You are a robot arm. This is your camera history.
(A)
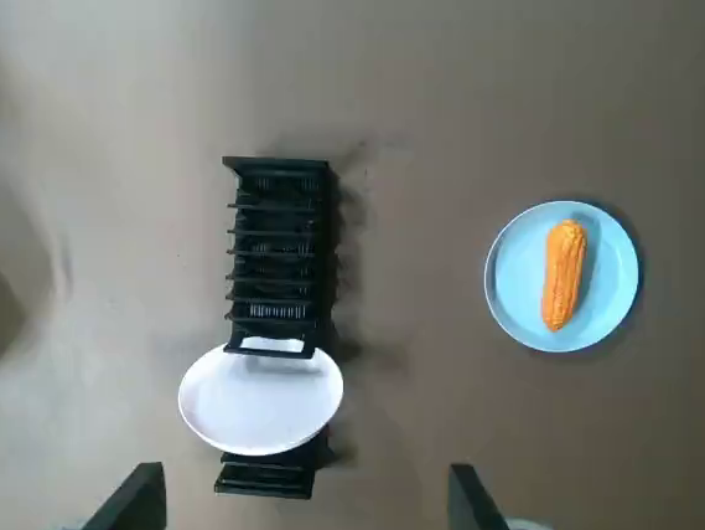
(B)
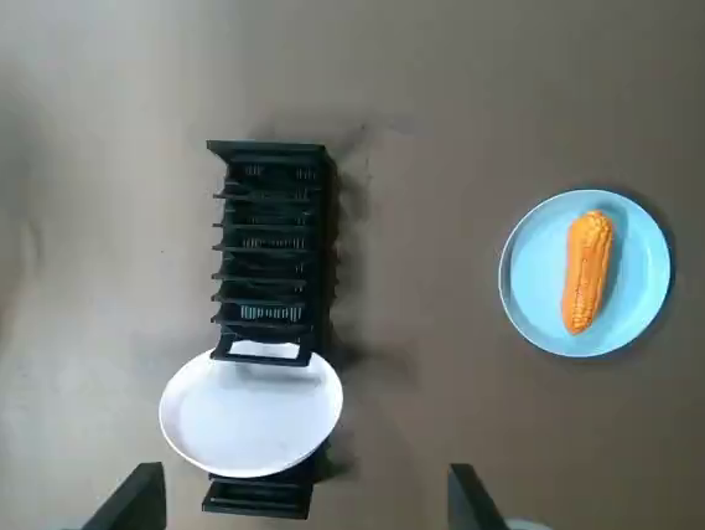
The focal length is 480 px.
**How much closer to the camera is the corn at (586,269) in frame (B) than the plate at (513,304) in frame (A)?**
10.4 centimetres

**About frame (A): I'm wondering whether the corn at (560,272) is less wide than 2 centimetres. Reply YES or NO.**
NO

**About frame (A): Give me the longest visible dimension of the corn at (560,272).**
roughly 13.1 centimetres

